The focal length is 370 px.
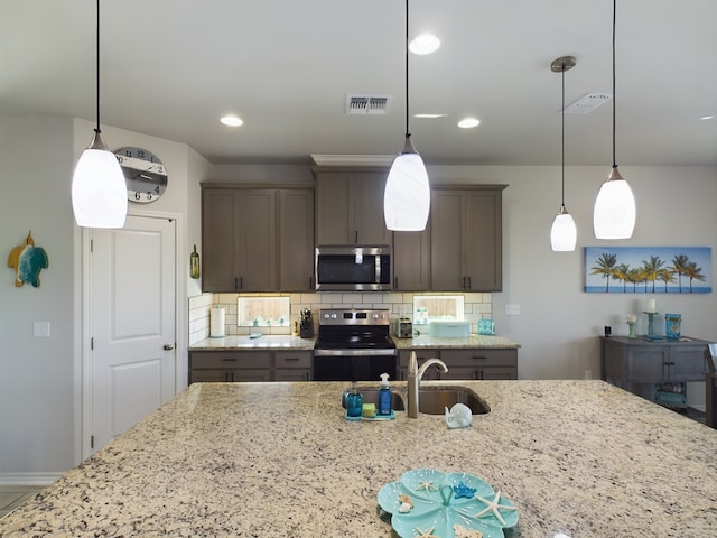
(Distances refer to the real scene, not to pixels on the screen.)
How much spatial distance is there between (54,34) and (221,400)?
6.49ft

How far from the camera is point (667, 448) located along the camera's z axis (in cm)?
131

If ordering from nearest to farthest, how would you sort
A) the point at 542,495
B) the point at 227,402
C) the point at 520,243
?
the point at 542,495 < the point at 227,402 < the point at 520,243

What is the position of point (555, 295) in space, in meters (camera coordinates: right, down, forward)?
(2.16, 0.29, 4.02)

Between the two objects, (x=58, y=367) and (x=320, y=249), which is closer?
(x=58, y=367)

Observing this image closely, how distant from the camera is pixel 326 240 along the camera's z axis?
3.57 meters

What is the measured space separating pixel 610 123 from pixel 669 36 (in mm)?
1140

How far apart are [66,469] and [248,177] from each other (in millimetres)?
2934

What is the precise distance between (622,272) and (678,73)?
2439mm

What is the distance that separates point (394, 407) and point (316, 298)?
213 centimetres

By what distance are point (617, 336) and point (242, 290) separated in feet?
13.1

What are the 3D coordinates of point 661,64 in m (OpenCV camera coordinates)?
(1.70, -1.14, 2.04)

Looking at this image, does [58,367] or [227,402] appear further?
[58,367]

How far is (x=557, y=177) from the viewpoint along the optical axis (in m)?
4.00

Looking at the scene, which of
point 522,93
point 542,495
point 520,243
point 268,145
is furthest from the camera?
point 520,243

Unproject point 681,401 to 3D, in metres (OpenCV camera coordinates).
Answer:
(3.29, 1.35, 3.71)

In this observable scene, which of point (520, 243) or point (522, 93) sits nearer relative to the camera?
point (522, 93)

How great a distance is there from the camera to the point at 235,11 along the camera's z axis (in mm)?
1644

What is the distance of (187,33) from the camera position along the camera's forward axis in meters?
1.78

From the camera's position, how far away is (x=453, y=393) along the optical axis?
2.02 meters

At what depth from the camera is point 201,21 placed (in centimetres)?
170

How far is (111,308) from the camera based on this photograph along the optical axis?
2896 mm

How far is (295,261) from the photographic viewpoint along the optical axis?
12.0 ft
